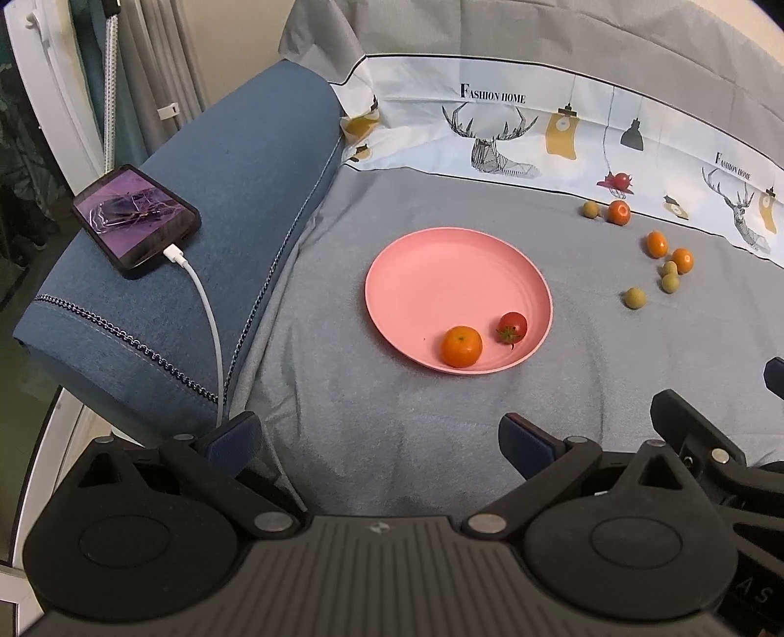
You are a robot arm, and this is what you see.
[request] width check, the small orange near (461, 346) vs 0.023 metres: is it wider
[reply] yes
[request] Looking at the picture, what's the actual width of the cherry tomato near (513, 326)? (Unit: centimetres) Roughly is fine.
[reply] approximately 3 centimetres
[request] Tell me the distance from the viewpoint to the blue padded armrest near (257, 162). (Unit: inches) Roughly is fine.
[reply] approximately 14 inches
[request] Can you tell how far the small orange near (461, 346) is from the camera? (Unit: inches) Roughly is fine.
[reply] approximately 13 inches
